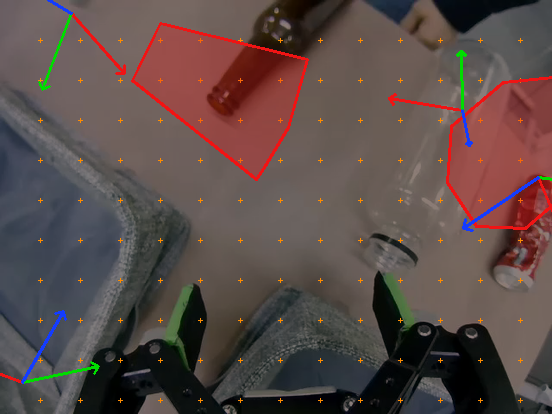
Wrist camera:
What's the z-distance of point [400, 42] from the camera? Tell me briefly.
Around 0.290 meters.
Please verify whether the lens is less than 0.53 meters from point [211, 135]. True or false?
true
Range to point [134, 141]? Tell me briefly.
Its depth is about 0.247 meters.
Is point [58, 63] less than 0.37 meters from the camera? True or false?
true
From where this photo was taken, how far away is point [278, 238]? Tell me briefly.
It's roughly 0.255 meters from the lens.
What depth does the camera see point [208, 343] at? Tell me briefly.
That's 0.240 meters.
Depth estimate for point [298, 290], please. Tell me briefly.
0.250 meters from the camera.
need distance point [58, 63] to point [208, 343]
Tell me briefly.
Roughly 0.314 meters in a straight line.
